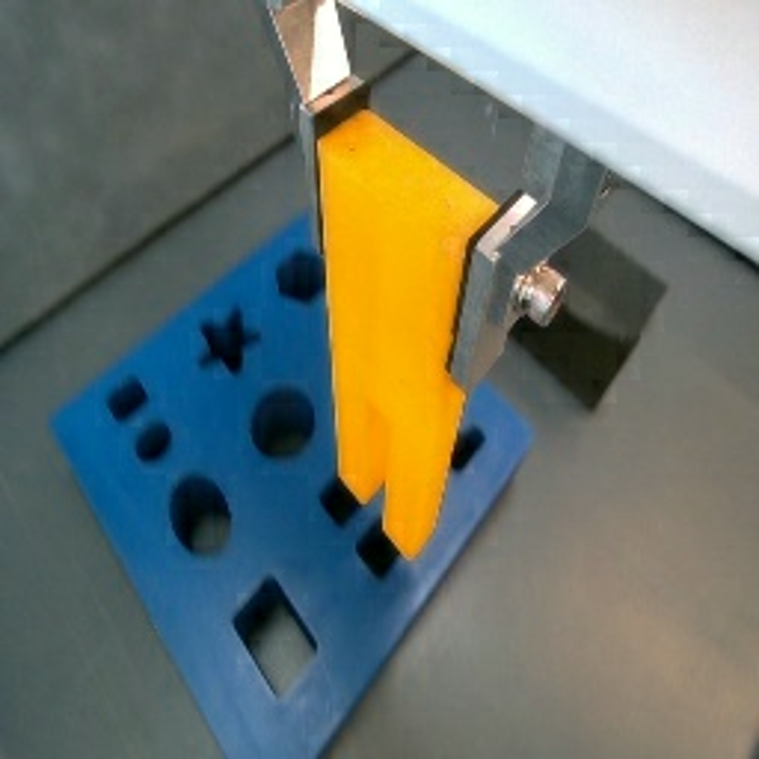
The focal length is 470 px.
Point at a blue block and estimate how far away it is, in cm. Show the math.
Location: (217, 428)
Edge pixels: (136, 350), (411, 624)
Span in pixels = √((411 - 136)² + (624 - 350)²) = 388 px
Real span ≈ 22.5 cm
Distance = focal length · real span / span in pixels = 470 · 22.5 / 388 = 27.3 cm
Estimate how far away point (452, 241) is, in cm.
11.3
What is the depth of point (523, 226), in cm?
10.2
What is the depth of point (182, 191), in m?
0.437
